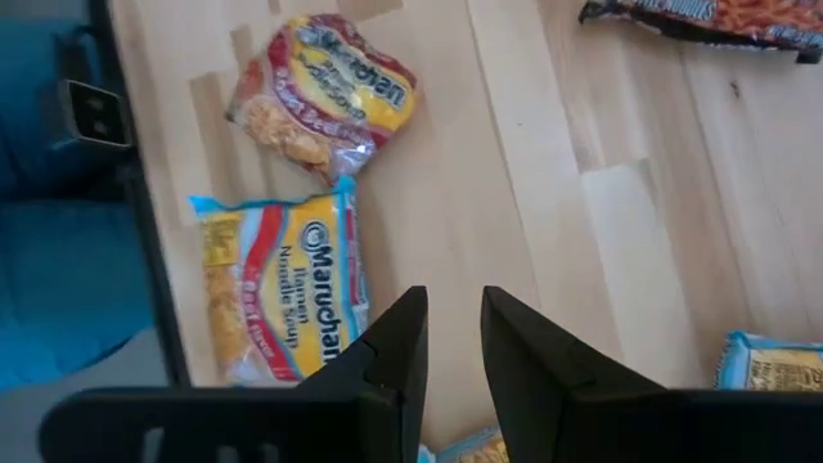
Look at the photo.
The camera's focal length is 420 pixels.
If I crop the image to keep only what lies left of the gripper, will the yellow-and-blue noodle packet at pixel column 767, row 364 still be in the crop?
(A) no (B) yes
(A)
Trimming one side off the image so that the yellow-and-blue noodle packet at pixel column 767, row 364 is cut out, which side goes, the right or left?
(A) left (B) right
(B)
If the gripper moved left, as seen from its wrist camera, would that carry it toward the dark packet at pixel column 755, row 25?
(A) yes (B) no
(B)
